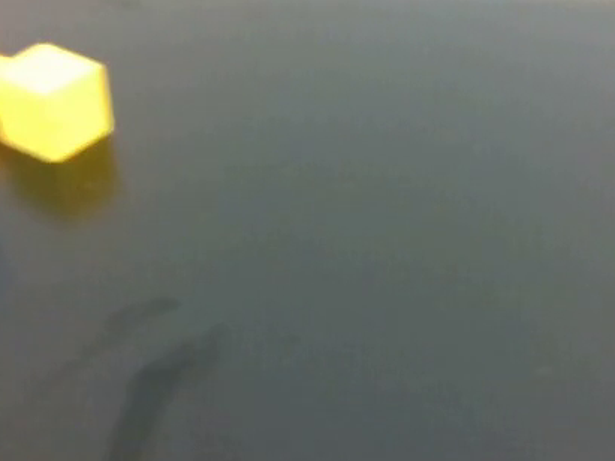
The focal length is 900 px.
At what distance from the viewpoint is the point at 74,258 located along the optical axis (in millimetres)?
369

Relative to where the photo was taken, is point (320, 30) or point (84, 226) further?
point (320, 30)

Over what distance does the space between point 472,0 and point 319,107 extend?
0.158 m

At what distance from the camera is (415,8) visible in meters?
0.549

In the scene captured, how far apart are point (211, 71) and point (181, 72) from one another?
0.016 metres

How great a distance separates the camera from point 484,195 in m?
0.408

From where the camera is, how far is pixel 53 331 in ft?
1.109

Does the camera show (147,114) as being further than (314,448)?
Yes

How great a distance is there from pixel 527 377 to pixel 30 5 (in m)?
0.366

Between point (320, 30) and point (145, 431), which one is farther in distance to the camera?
point (320, 30)

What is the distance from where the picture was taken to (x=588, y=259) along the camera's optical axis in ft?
1.232

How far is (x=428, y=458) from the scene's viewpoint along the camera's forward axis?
0.298 metres

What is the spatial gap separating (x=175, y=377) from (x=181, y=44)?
0.242 metres

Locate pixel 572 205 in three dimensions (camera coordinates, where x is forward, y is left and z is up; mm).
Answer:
(403, -119, 11)

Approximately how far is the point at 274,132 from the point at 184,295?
4.71 inches

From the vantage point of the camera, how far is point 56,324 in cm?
34.1

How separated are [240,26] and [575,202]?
225mm

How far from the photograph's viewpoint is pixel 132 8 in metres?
0.536

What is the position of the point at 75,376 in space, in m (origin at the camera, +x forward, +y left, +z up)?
(0.322, 0.081, -0.051)

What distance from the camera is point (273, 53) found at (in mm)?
502

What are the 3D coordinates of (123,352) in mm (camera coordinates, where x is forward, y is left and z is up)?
(331, 67, -44)
